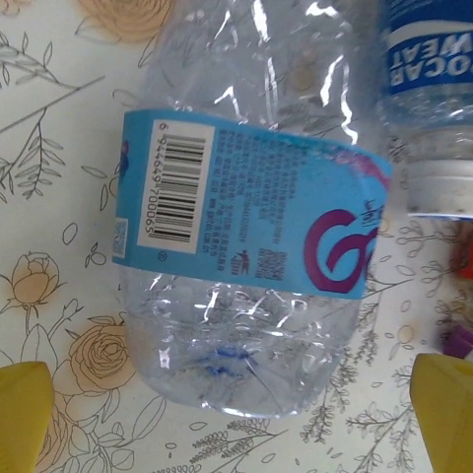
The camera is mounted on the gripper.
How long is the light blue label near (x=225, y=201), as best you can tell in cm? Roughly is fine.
8
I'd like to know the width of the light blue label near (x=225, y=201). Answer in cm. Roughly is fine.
5
